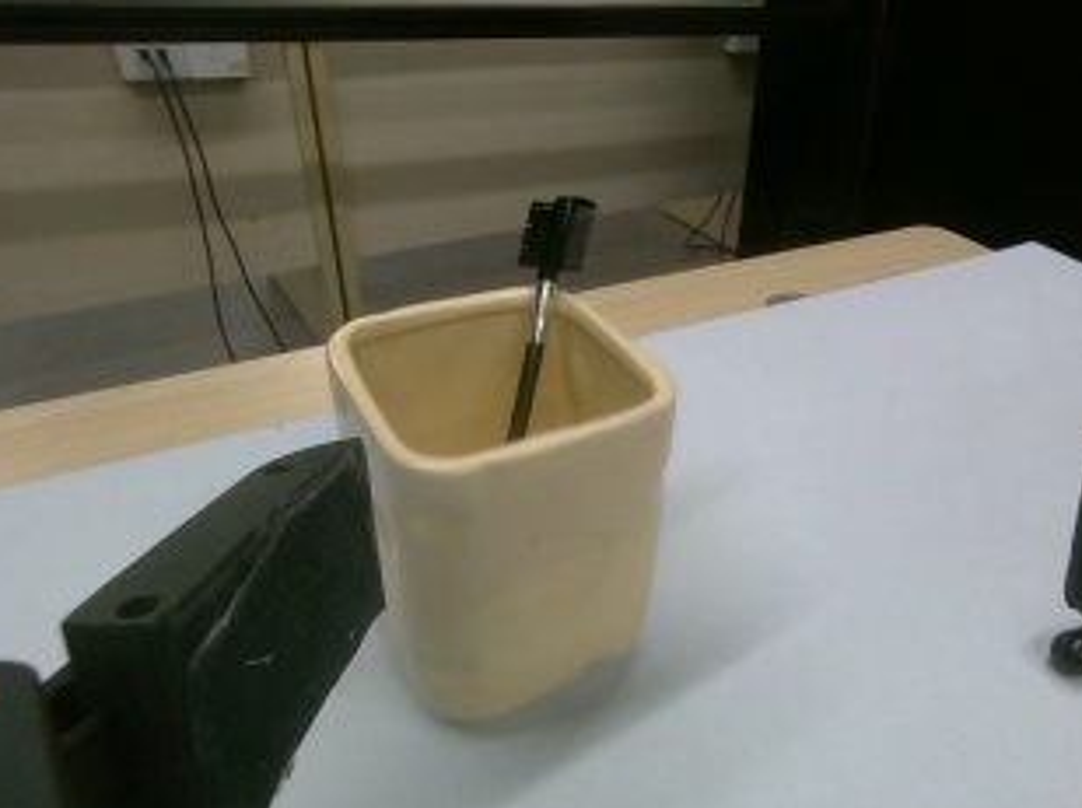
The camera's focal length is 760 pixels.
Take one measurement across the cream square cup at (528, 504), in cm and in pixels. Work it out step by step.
Actual span ≈ 12.9 cm
Opposite edges: (482, 294), (568, 683)
Span in the image = sqrt((568 - 482)^2 + (683 - 294)^2) = 398 px
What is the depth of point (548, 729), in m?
0.242
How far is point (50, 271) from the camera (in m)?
1.138
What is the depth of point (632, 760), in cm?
23.6
